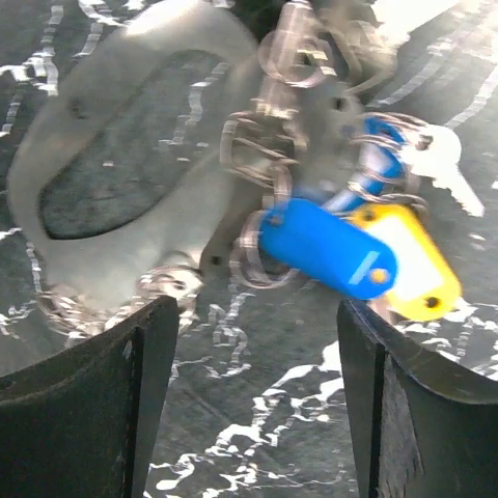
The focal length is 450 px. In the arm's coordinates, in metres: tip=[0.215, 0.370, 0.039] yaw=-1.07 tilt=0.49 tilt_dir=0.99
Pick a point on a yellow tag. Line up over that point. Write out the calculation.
Yellow tag: at (422, 296)
Spot straight below the gripper: (270, 277)
Error right in the image: about 0.054 m
Error up in the image: about 0.001 m
Image right, in the arm's axes = (cos(yaw), sin(yaw)) = (cos(-1.07), sin(-1.07)) = (0.480, -0.877)
Image up, in the arm's axes = (-sin(yaw), cos(yaw)) = (0.877, 0.480)
Move = error right * image right + error up * image up = 0.054 * (0.480, -0.877) + 0.001 * (0.877, 0.480) = (0.027, -0.047) m
Target = tip + move = (0.215, 0.370) + (0.027, -0.047) = (0.242, 0.323) m
Distance to move = sqrt(0.027^2 + (-0.047)^2) = 0.054 m
Lined up already (within 0.02 m)? 0.054 >= 0.02, so no
